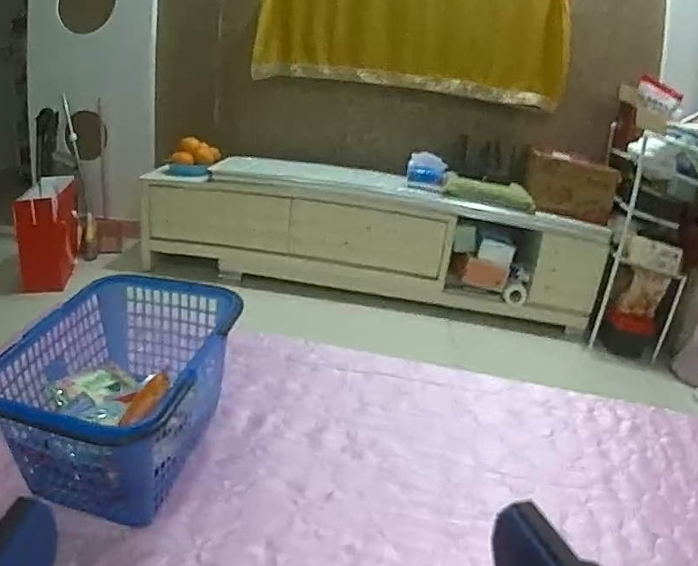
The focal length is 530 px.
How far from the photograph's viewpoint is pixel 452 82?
1.779 metres

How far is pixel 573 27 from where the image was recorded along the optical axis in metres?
1.724

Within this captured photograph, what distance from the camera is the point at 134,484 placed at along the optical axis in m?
0.342

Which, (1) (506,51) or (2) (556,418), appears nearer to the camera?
(2) (556,418)

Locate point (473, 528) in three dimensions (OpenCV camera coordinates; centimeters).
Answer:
(11.8, 21.5, 42.7)

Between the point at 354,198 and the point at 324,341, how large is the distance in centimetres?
47.9

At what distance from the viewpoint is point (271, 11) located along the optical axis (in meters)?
1.747

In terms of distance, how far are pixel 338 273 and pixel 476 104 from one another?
83.5 cm

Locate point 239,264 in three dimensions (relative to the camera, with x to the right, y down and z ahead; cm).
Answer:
(-37.5, -6.7, 180.4)

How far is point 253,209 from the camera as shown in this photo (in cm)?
173.0

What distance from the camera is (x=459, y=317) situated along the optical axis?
1.788m

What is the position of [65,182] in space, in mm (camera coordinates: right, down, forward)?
(-1003, -395, 1690)

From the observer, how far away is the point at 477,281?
176.8 cm

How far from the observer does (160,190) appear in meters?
1.732

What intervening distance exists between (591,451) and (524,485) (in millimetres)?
123

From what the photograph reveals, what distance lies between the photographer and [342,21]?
1.771 m

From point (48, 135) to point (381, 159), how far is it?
54.43 inches

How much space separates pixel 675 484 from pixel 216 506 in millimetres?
519

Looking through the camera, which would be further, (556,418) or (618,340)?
(618,340)

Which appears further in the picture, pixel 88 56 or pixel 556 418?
pixel 88 56

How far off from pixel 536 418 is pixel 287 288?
51.16 inches
